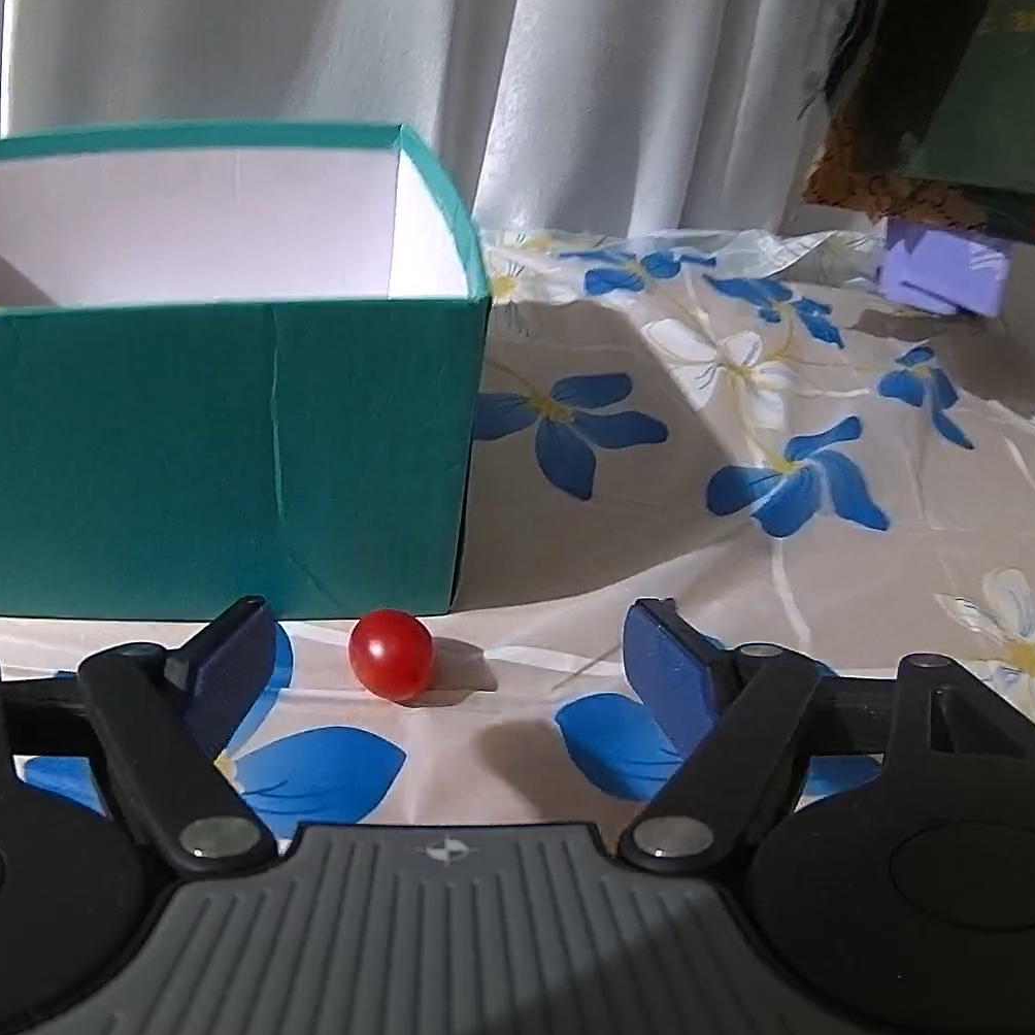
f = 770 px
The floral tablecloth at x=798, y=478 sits thirty centimetres from the camera.
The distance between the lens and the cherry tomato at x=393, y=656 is twenty-one centimetres.
